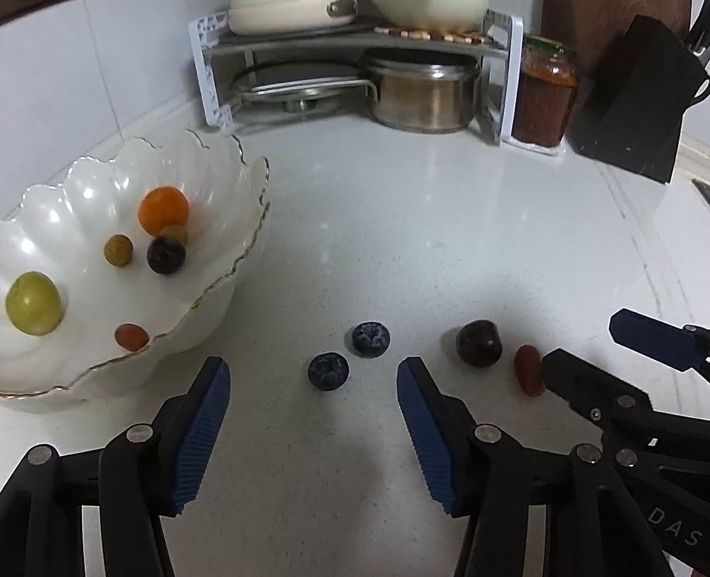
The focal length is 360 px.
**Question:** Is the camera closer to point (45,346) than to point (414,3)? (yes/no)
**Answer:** Yes.

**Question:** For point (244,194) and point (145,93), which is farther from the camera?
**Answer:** Point (145,93).

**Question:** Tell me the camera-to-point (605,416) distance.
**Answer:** About 10.1 cm.

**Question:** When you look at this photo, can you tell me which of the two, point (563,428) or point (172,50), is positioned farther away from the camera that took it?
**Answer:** Point (172,50).

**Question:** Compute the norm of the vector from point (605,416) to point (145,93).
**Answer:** About 53.9 cm.

